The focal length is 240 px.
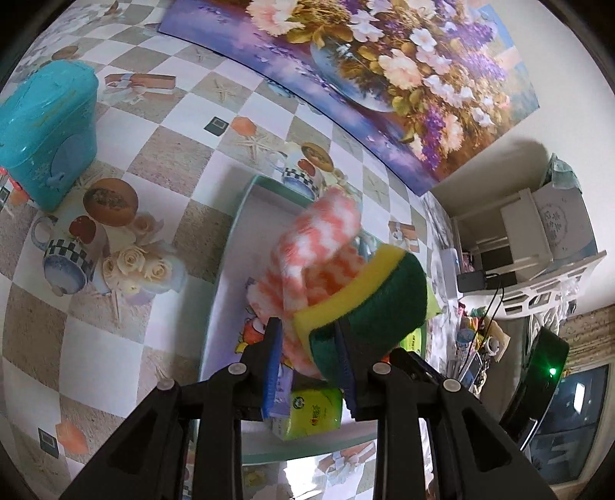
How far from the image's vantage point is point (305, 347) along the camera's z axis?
0.14m

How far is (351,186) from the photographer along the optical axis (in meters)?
0.31

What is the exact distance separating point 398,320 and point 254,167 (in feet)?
0.64

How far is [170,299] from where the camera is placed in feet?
0.50

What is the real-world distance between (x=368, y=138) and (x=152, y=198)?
34.5cm

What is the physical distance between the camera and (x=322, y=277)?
164 millimetres

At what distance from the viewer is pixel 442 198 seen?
56.6 centimetres

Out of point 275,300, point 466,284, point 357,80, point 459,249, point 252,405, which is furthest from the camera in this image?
point 459,249

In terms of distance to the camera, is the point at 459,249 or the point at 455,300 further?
the point at 459,249

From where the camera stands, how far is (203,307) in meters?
0.17

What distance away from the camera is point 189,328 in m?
0.16

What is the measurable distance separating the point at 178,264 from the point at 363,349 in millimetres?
145

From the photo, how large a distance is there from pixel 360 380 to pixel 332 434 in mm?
194

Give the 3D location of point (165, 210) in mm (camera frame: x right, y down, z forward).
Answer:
(-114, -43, 163)

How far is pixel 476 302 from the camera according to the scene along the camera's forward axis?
56.8 cm

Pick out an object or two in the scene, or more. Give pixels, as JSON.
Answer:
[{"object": "white shelf", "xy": [538, 239]}, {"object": "teal box", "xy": [46, 127]}]

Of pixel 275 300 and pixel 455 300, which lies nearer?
pixel 275 300

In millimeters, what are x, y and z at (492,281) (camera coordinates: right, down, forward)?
(464, 43, 453)
